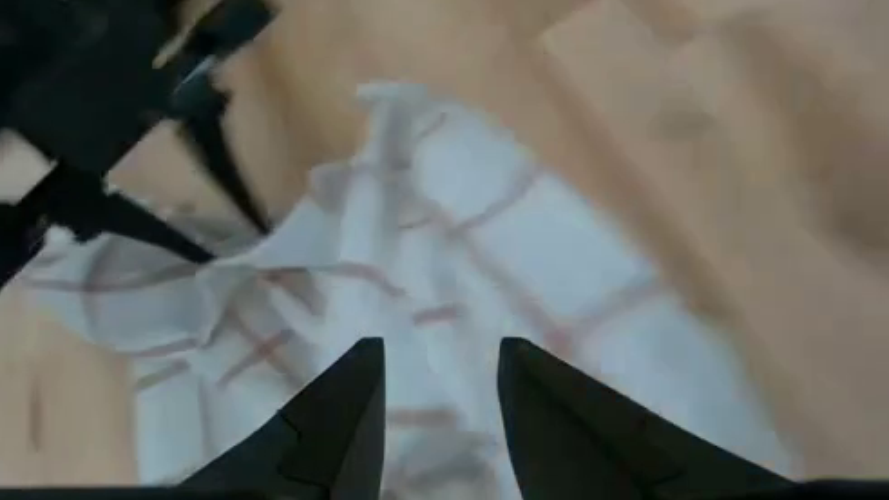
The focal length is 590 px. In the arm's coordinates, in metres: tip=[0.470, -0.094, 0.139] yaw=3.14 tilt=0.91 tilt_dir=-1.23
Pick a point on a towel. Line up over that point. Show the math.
Towel: at (417, 265)
Going straight down, the gripper lands at: (565, 469)
Gap right in the picture ≈ -0.053 m
Gap up in the picture ≈ 0.091 m
Picture right, in the arm's axes = (cos(yaw), sin(yaw)) = (cos(3.14), sin(3.14)) = (-1.000, 0.002)
Picture up, in the arm's axes = (-sin(yaw), cos(yaw)) = (-0.002, -1.000)
Move = gap right · picture right + gap up · picture up = -0.053 · (-1.000, 0.002) + 0.091 · (-0.002, -1.000) = (0.053, -0.091) m
New position = tip + move = (0.470, -0.094) + (0.053, -0.091) = (0.523, -0.185) m
Distance to move = √(0.053² + (-0.091)²) = 0.105 m
Lined up to begin with (within 0.02 m)? 0.105 ≥ 0.02, so no
